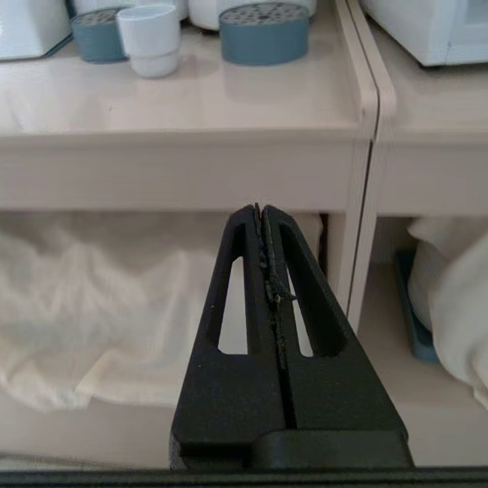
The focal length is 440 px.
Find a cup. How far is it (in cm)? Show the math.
Location: (148, 36)
Edge pixels: (121, 43), (180, 39)
Size in the image = sqrt((180 - 121)^2 + (43 - 39)^2) = 59 px
True size: about 7.2 cm
Distance from the camera = focal length * true size / size in the image = 440 * 7.2 / 59 = 53.7 cm
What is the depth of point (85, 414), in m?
0.87
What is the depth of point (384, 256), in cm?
92.4
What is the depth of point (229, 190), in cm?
47.6
